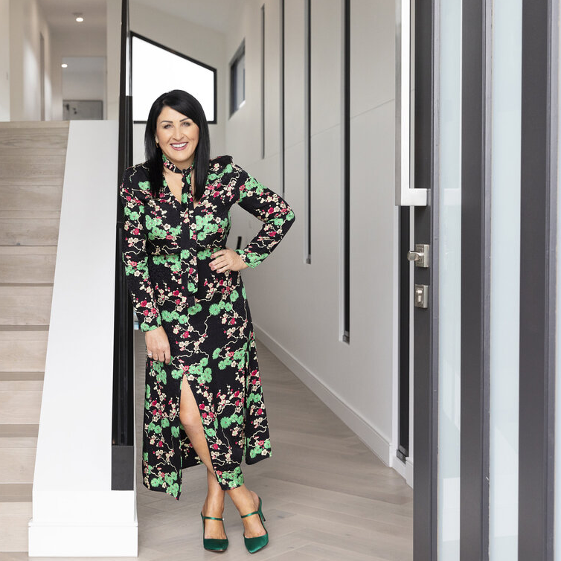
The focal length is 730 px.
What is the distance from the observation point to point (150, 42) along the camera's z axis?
1052 cm

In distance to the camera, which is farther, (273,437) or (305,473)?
(273,437)

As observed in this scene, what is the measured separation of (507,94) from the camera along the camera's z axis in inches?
56.3

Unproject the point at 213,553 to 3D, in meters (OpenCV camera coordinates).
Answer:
(-0.23, 0.96, 2.55)

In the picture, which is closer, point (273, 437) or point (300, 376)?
point (273, 437)

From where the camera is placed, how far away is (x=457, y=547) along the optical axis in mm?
1673

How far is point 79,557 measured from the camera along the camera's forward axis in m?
2.48

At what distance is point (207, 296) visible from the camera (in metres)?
2.45

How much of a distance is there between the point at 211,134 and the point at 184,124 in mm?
8301

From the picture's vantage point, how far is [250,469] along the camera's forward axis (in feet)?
11.4

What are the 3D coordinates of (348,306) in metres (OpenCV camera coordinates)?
(0.41, 0.16, 4.42)

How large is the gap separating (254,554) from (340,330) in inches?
82.3

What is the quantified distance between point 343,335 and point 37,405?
2.02 meters

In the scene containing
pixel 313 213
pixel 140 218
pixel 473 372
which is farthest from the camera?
pixel 313 213

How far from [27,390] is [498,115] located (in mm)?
2300

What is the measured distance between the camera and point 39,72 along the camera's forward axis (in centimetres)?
1364

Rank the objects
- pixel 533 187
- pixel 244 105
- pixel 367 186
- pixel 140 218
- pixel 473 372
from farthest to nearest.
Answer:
pixel 244 105 → pixel 367 186 → pixel 140 218 → pixel 473 372 → pixel 533 187

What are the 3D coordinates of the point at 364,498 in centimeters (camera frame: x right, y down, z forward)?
(36, 93, 308)

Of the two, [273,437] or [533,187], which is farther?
[273,437]

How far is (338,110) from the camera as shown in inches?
174

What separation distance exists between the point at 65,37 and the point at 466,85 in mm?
16045

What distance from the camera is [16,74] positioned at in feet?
33.6

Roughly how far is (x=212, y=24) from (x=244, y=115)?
251 cm
